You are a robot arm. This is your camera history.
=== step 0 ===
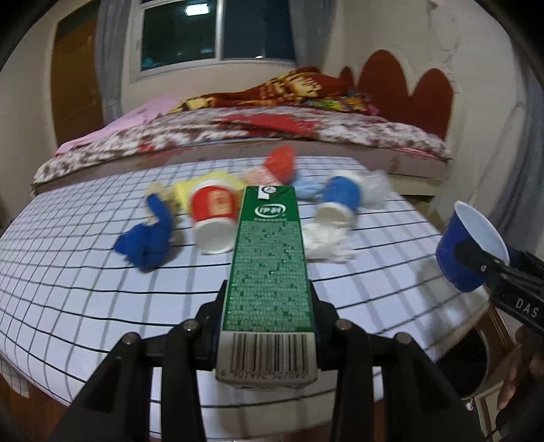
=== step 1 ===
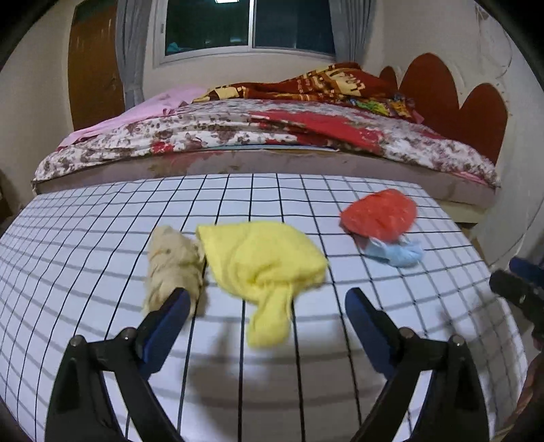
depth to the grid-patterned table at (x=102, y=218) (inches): 10.9
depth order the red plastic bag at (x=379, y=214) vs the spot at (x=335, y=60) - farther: spot at (x=335, y=60)
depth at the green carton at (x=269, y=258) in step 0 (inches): 4.0
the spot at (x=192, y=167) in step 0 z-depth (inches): 18.9
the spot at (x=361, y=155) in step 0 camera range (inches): 24.8
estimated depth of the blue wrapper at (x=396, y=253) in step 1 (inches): 7.9
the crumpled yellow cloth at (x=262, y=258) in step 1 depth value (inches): 6.7
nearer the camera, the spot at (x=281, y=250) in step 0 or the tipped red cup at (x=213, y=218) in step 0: spot at (x=281, y=250) in step 0
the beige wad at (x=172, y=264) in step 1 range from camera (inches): 6.5
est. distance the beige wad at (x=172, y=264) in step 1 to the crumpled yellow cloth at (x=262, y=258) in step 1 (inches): 3.0
